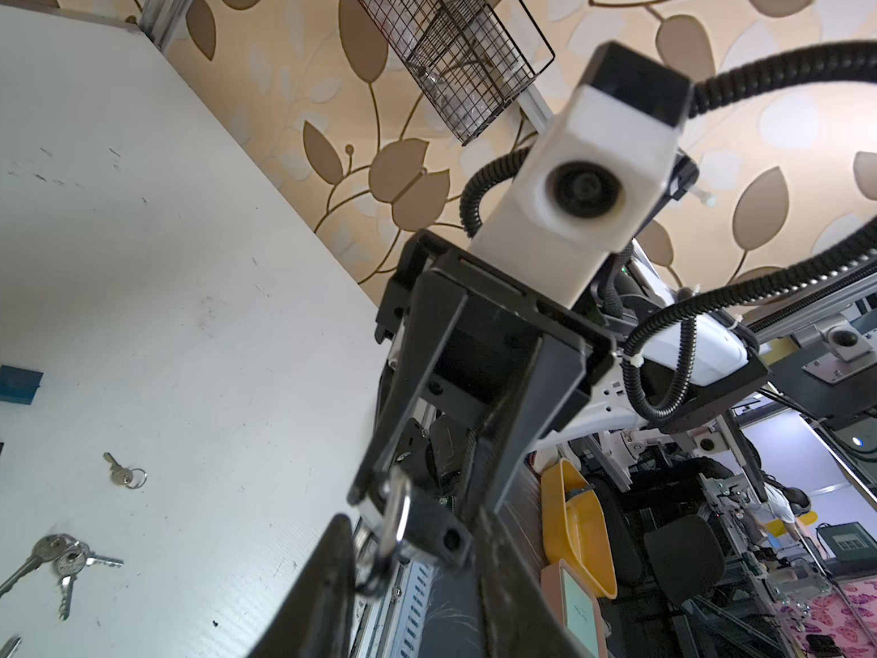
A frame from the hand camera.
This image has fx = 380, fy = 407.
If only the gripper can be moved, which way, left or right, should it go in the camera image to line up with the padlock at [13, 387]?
Left
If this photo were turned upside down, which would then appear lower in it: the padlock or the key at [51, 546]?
The padlock
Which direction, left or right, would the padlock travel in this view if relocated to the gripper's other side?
Right
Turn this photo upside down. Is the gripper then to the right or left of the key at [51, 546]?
Left
